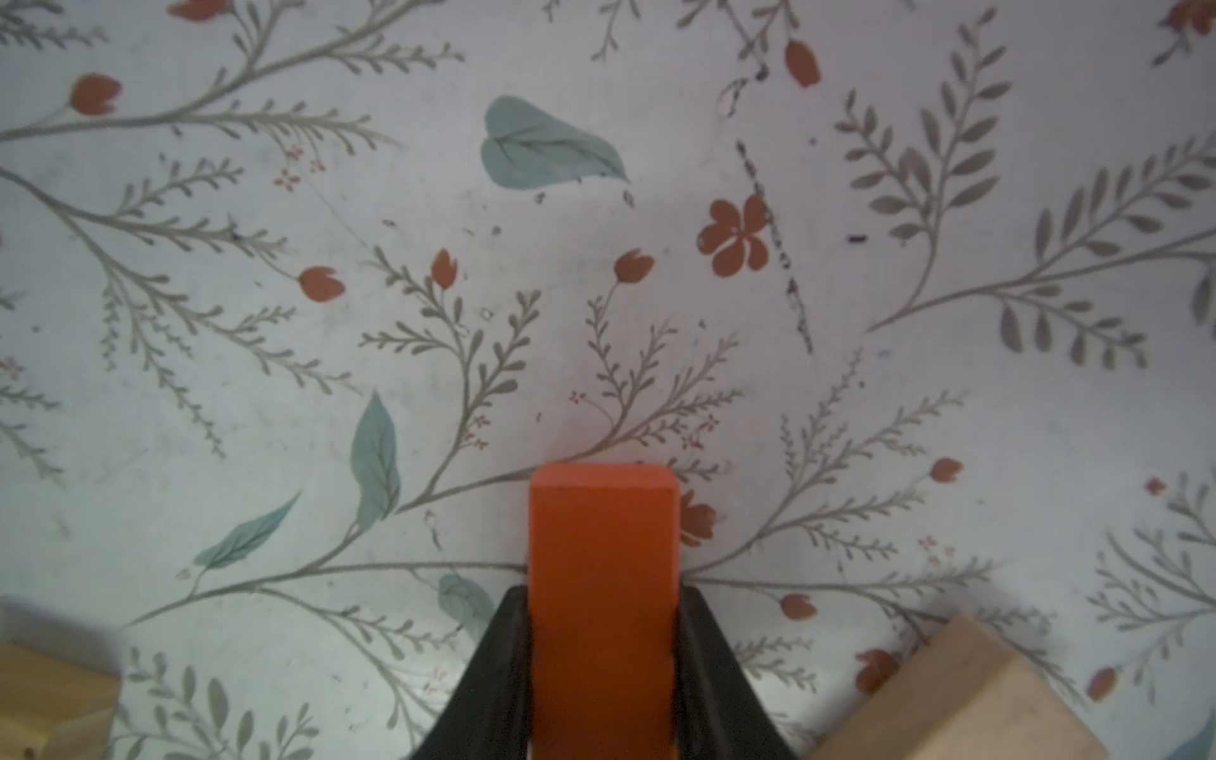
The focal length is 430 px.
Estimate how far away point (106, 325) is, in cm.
9.5
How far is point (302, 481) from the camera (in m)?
0.097
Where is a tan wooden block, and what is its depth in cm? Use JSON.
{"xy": [964, 703], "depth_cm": 8.6}
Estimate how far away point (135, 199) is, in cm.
9.4
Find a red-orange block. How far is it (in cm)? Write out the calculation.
Location: (601, 510)
Opposite edges: (529, 612), (676, 612)
Apparent size = 676 - 529 = 147 px
Real size: about 2.9 cm
Depth = focal length * real size / apparent size = 430 * 2.9 / 147 = 8.5 cm
